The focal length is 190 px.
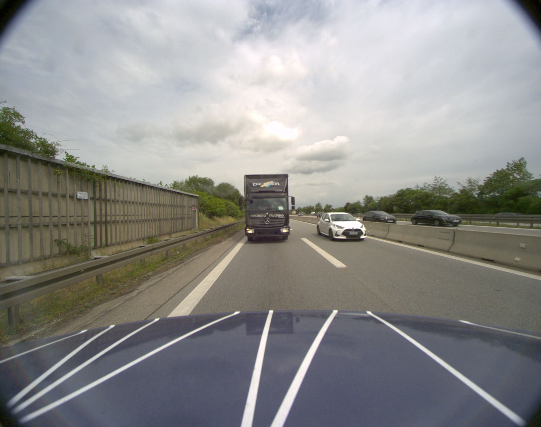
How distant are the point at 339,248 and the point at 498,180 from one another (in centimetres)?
5390

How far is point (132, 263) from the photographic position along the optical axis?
14.7 feet

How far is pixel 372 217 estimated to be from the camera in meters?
20.8

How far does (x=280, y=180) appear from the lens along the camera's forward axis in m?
11.2

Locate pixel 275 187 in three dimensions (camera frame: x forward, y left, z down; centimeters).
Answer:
(1004, -23, -148)

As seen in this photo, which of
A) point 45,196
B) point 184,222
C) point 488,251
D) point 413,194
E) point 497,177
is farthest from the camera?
point 413,194

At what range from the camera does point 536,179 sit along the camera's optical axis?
33.2 metres

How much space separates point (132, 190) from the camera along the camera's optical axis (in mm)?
7711

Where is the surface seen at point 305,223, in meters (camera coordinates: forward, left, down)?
(27.29, -4.90, 1.12)

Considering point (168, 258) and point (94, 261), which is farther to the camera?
point (168, 258)

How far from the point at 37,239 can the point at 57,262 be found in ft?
2.57

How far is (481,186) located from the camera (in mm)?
42293

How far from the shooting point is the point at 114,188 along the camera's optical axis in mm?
6736

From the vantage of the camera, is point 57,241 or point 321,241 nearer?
point 57,241

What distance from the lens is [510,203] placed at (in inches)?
1354

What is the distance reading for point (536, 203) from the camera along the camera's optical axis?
30447 millimetres

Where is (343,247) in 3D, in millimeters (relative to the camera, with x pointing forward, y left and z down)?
(8586, -3259, 1449)

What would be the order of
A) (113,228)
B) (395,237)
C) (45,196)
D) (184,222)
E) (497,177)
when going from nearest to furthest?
(45,196) → (113,228) → (395,237) → (184,222) → (497,177)

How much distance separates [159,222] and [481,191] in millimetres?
62041

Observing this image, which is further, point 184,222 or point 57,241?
point 184,222

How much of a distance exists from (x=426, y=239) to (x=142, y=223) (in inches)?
468

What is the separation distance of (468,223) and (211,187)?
36.4m

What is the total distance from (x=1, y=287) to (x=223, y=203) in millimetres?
33331
